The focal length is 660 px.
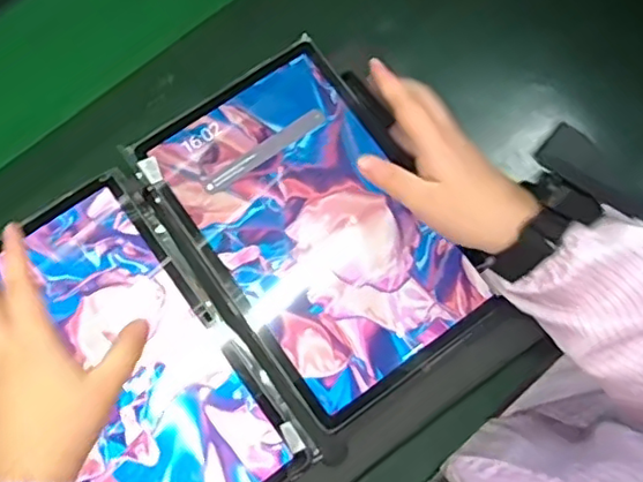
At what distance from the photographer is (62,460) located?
357 mm

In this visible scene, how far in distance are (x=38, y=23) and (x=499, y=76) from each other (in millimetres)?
496

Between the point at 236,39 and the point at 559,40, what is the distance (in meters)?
0.33

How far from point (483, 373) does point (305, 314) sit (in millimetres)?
131

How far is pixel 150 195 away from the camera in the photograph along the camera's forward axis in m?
0.49

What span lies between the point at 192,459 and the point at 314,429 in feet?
0.28

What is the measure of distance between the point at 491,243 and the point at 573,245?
0.05 meters

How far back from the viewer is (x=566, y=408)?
1.903ft

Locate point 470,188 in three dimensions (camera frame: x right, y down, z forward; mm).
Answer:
(95, -34, 427)

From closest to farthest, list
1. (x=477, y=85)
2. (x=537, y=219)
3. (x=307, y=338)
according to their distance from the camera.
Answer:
(x=537, y=219) → (x=307, y=338) → (x=477, y=85)

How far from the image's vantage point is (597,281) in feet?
1.34

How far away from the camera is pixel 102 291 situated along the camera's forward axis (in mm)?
466

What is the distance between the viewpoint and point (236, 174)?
0.50 metres

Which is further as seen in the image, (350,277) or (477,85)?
(477,85)

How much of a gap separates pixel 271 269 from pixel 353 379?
9.8 cm

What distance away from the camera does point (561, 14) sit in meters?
0.67

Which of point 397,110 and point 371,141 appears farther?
point 371,141

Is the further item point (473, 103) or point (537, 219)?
point (473, 103)

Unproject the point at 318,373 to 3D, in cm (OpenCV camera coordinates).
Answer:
(-0.3, 9.2, 46.4)

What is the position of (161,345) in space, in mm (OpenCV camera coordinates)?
(-113, 73, 459)

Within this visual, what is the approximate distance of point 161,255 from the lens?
0.48m

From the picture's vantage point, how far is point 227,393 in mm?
455

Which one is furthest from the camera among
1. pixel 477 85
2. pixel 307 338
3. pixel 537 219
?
pixel 477 85
